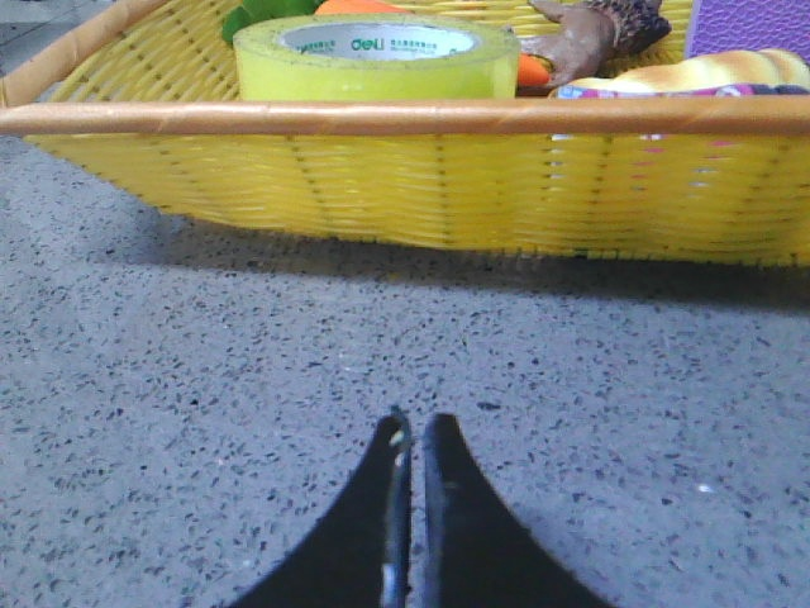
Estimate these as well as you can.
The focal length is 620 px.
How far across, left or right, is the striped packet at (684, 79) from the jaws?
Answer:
Right by 10.7 centimetres
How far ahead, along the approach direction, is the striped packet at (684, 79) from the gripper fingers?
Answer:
~15.5 centimetres
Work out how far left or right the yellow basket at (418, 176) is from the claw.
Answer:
Right by 0.3 centimetres
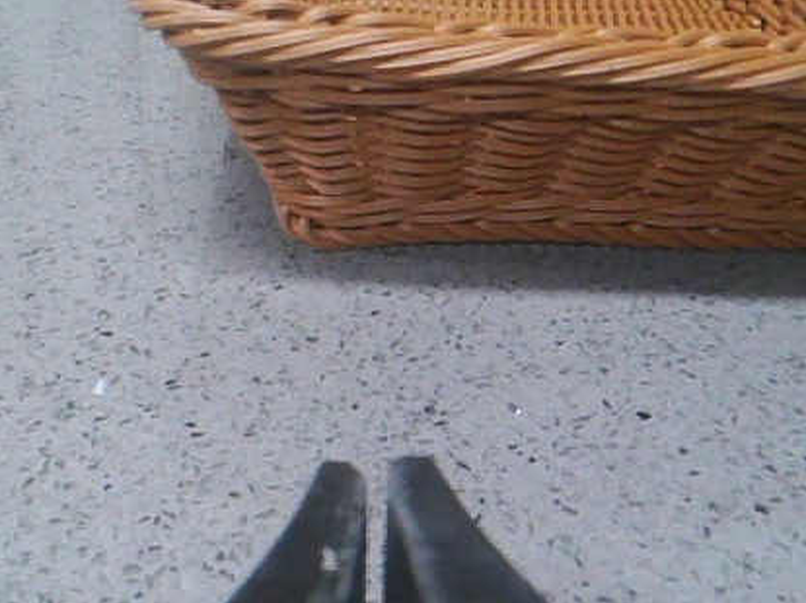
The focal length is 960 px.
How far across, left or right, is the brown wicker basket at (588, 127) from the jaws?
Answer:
Right by 4.6 centimetres
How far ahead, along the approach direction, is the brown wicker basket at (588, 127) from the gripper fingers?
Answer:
~9.9 centimetres
